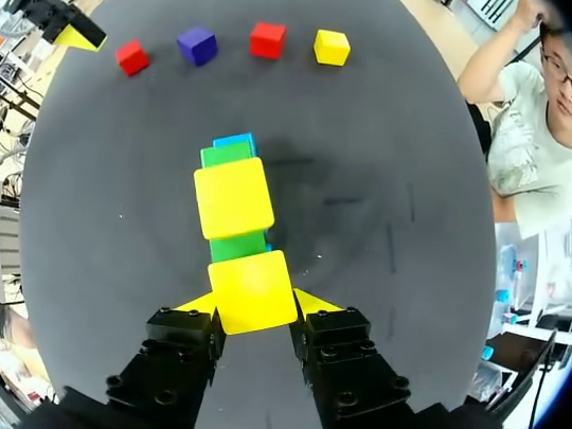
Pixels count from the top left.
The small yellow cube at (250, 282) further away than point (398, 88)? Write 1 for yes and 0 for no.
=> 0
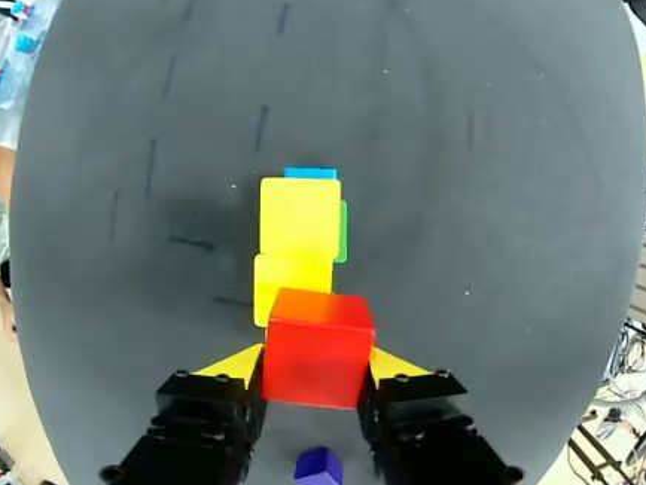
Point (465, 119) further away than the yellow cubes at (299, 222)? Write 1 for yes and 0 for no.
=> 1
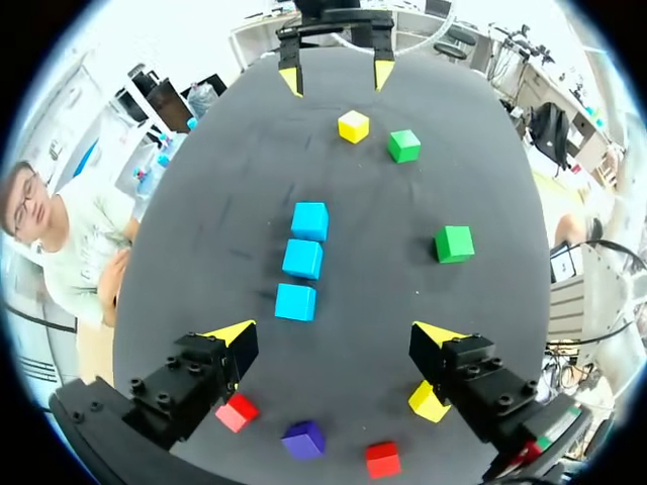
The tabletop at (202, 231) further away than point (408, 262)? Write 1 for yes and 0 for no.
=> 1
